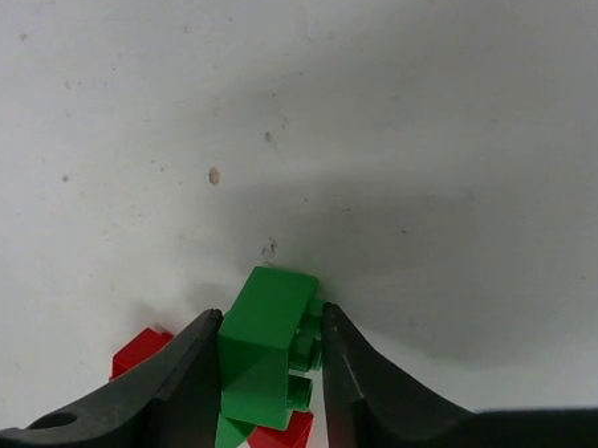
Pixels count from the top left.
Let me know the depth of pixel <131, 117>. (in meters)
0.158m
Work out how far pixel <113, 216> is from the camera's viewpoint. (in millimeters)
185mm
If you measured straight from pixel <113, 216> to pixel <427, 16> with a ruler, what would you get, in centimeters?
12.7cm
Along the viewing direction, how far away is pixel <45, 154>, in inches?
7.4in
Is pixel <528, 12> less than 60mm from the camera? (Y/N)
N
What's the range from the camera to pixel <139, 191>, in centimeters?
17.2cm
